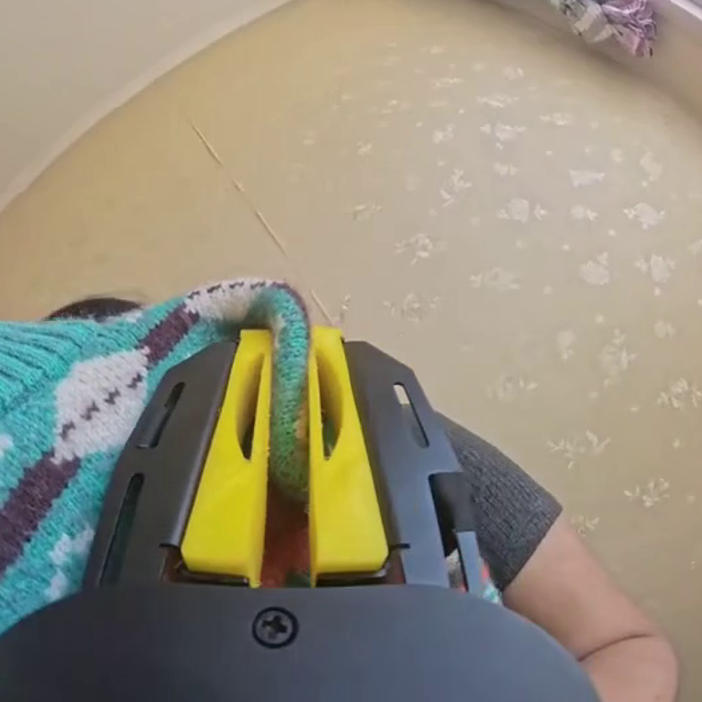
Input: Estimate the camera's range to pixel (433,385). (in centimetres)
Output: 69.5 centimetres
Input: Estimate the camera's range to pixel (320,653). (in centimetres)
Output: 4.5 centimetres
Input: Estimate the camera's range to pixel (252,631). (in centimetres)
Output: 4.6 centimetres
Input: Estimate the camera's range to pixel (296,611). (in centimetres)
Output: 4.9 centimetres
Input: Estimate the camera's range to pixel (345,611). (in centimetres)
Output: 5.0 centimetres
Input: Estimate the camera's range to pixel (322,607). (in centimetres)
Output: 5.0 centimetres
